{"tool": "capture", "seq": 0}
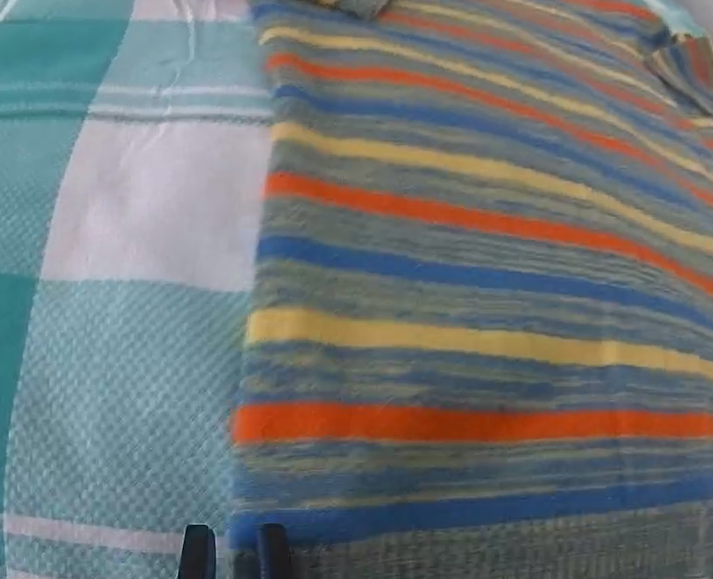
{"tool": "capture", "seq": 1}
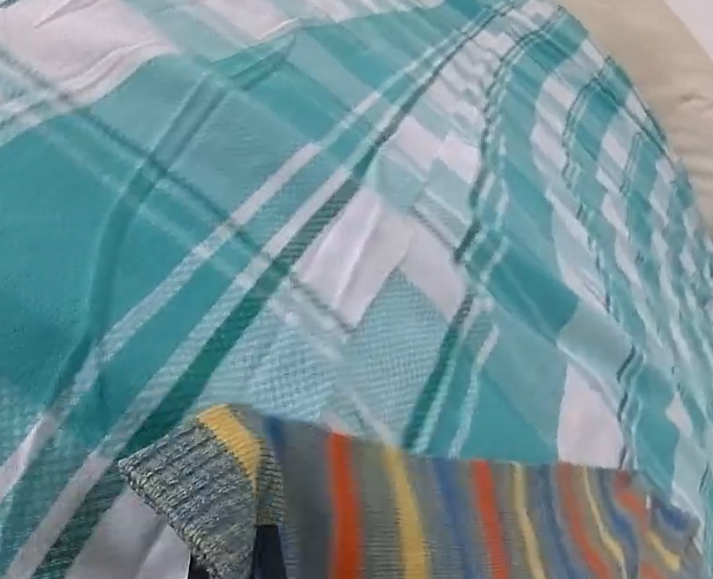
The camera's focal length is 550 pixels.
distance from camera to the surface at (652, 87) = 1319 mm
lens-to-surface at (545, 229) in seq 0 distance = 215 mm
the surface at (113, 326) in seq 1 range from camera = 140 mm
